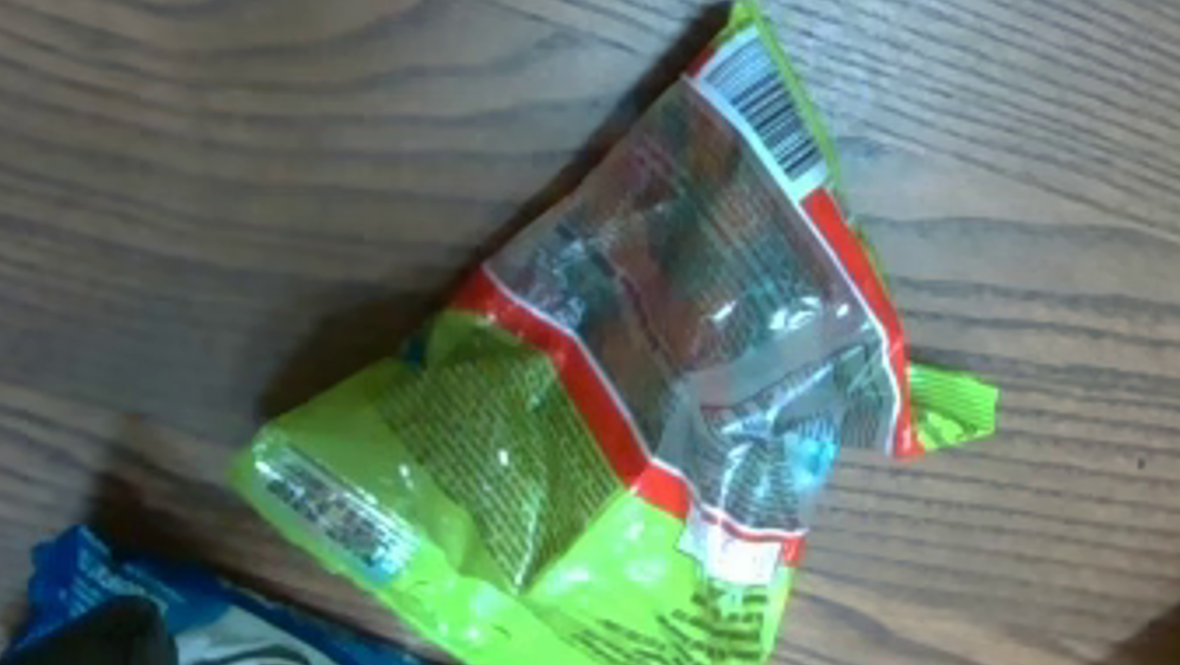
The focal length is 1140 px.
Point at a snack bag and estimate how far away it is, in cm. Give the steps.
Pixel: (554, 474)
Edge pixels: (434, 639), (866, 250)
Size in pixels = √((866 − 434)² + (639 − 250)²) = 581 px
Actual size ≈ 14.2 cm
Distance from the camera = focal length × actual size / size in pixels = 1140 × 14.2 / 581 = 27.9 cm
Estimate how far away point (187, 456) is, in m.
0.281
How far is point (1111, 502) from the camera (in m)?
0.328
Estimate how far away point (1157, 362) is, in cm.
32.3
